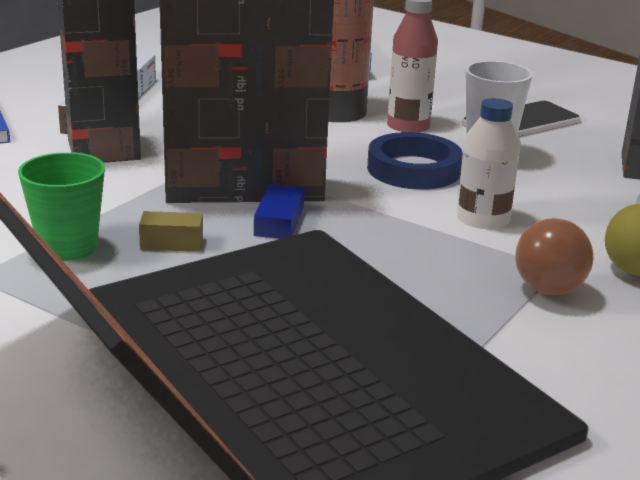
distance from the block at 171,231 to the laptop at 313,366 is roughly 23.8 cm
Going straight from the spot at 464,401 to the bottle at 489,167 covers 31.4 cm.
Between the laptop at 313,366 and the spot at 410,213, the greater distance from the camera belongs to the spot at 410,213.
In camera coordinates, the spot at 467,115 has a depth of 118.1 cm.
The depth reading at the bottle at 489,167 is 101.4 cm.
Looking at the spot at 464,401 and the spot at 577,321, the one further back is the spot at 577,321.
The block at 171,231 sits 96.6 cm from the camera.
